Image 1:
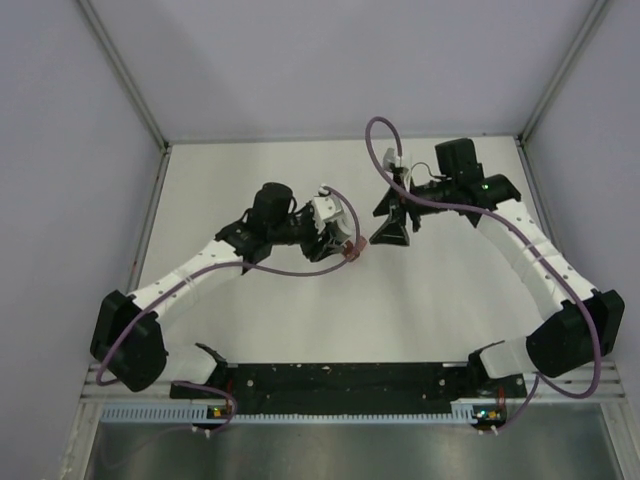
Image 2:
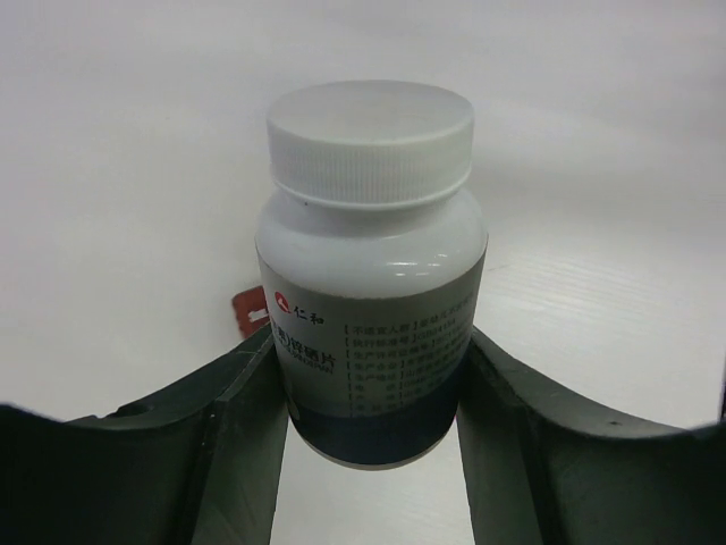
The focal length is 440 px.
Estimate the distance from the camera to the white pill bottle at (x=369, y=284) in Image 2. 3.0 inches
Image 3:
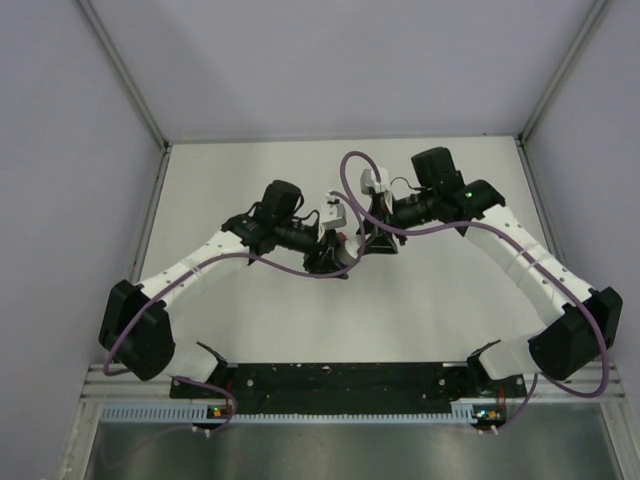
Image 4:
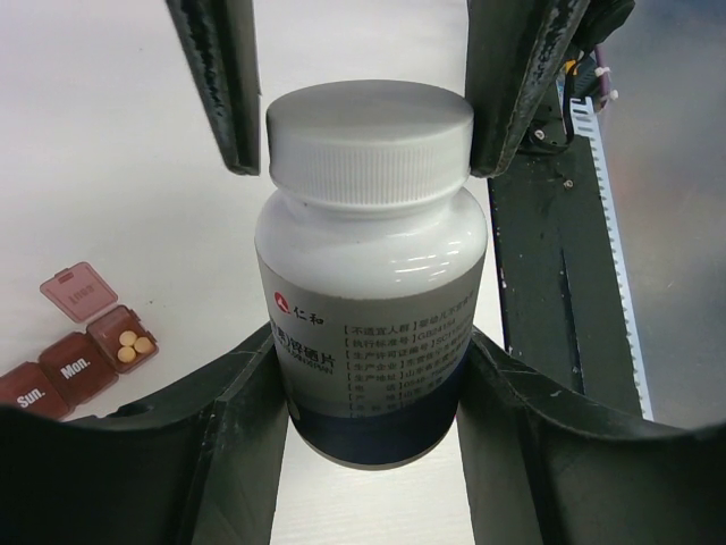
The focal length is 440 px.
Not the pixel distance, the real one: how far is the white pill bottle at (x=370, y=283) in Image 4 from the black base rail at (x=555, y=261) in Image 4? 14.1 inches
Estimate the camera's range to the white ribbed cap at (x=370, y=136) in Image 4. 2.7 inches
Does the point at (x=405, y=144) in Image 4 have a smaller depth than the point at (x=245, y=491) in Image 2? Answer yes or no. yes
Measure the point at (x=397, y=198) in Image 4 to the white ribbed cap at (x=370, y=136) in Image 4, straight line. 0.4 inches
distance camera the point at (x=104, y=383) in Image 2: 12.9 inches
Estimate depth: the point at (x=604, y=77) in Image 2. 14.5 inches
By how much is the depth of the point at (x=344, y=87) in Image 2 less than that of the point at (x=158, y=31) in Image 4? 10.8 inches
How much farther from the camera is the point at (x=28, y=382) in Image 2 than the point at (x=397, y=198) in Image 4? 10.2 inches
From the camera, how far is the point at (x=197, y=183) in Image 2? 14.3 inches
